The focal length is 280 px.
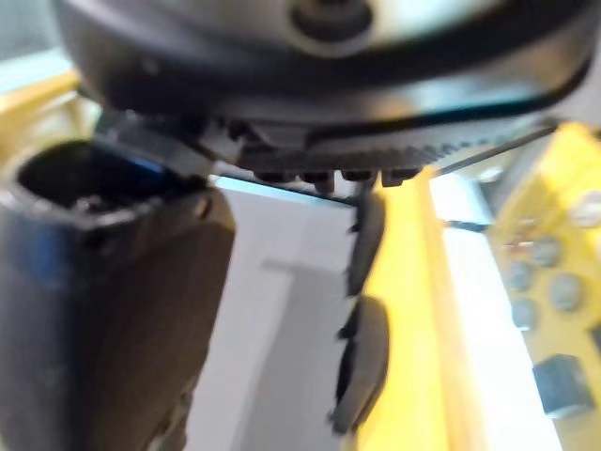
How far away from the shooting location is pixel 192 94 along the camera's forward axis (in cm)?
4.9

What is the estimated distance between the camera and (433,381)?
19.8 centimetres

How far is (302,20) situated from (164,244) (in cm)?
4.7

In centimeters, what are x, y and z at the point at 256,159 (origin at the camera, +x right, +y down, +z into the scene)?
(-1.2, -1.7, 6.9)

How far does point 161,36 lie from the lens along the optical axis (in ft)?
0.141

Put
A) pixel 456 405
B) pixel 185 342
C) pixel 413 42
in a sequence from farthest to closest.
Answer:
pixel 456 405 → pixel 185 342 → pixel 413 42

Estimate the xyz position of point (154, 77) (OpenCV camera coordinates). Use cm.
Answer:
(-2.5, -2.5, 4.7)

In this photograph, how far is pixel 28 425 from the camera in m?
0.051

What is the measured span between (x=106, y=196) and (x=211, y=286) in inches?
1.51

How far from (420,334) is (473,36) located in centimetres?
22.7

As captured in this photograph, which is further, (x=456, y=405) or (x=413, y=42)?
(x=456, y=405)

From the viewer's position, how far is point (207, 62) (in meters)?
0.044

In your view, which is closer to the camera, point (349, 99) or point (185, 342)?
point (349, 99)

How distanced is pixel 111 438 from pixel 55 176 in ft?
0.181

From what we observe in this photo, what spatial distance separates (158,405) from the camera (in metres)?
0.074

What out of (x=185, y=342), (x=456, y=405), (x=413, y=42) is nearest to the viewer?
(x=413, y=42)

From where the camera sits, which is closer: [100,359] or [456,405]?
[100,359]

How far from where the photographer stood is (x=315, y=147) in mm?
65

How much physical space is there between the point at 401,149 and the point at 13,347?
0.081 meters

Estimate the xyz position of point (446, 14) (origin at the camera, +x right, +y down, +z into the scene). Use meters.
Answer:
(0.019, -0.029, 0.038)

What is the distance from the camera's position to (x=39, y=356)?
0.153ft

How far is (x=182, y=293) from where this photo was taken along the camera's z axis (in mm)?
69
